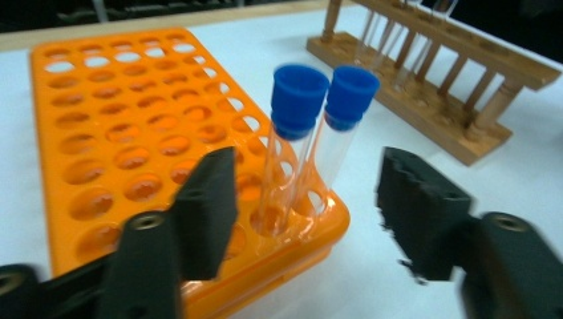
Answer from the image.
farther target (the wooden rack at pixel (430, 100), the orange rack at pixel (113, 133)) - the wooden rack
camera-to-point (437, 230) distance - 71 mm
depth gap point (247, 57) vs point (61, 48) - 123 mm
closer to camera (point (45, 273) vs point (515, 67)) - point (45, 273)
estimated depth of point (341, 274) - 172 mm
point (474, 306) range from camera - 66 mm
